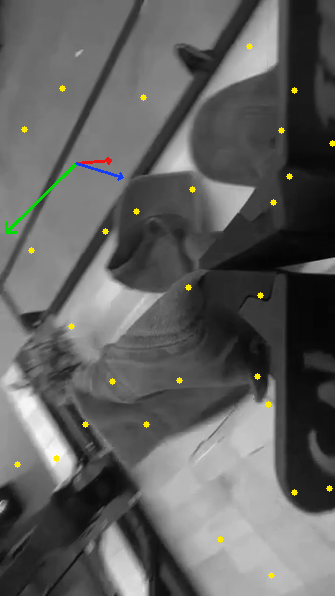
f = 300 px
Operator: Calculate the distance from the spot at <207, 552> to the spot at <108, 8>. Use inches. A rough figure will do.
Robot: 93
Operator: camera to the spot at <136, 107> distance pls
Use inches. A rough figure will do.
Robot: 62
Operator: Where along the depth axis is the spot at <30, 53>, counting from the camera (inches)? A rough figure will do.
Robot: 78
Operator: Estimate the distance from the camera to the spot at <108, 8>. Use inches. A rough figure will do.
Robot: 64
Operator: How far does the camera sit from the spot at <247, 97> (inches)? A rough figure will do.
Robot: 16
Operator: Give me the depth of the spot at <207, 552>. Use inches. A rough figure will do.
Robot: 21
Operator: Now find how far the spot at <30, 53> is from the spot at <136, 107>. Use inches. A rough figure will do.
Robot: 41
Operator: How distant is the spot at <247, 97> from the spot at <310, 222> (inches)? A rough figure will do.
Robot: 18
